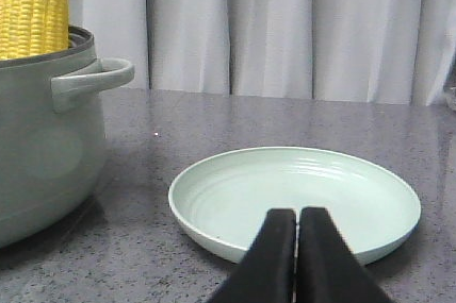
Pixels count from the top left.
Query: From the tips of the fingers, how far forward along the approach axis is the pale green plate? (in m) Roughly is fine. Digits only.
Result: 0.32
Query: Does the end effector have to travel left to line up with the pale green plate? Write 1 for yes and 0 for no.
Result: 1
